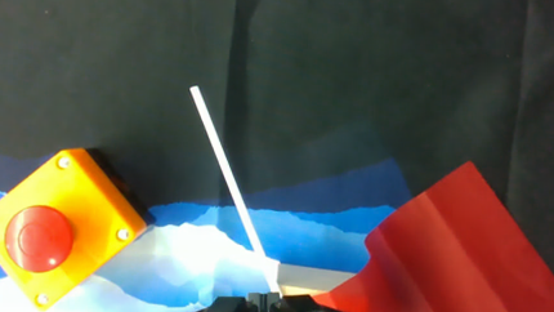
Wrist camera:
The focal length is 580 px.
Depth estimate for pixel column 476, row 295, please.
426 mm.
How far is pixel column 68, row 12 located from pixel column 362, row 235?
267 mm.
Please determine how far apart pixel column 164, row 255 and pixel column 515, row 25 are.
304 mm.
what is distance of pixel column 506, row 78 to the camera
419 mm.
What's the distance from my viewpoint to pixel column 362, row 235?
427 mm.
